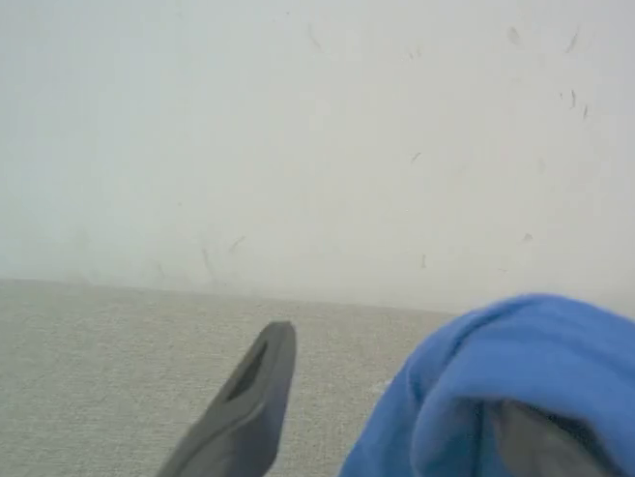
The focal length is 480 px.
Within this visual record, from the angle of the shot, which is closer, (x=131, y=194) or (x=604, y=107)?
(x=604, y=107)

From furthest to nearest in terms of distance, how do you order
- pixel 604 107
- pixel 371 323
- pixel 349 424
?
pixel 604 107, pixel 371 323, pixel 349 424

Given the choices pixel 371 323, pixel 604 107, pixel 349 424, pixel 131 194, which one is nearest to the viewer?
pixel 349 424

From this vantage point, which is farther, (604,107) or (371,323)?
(604,107)

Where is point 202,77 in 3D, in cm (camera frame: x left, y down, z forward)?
(11.8, -16.7, 53.9)

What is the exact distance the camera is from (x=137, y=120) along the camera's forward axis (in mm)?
565

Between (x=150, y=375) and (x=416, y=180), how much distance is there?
35.1 cm

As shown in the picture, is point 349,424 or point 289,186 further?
point 289,186

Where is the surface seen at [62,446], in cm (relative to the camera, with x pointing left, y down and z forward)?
(13.9, 11.5, 28.1)

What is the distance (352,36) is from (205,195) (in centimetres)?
24.4

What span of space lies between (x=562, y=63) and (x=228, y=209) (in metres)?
0.411

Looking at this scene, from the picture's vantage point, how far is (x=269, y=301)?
18.22 inches

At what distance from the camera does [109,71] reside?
0.548m

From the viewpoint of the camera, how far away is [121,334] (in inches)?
15.56

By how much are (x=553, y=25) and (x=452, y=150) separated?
165 millimetres

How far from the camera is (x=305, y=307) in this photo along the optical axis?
454mm

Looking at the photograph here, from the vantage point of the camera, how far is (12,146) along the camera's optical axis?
1.943ft

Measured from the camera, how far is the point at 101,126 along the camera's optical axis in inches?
22.55

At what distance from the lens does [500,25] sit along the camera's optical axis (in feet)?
1.583

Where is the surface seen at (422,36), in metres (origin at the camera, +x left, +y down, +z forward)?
(-0.108, -0.209, 0.496)

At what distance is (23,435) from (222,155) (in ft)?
1.155

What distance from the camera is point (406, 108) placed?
52.6 cm

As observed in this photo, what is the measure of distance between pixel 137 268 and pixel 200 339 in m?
0.285
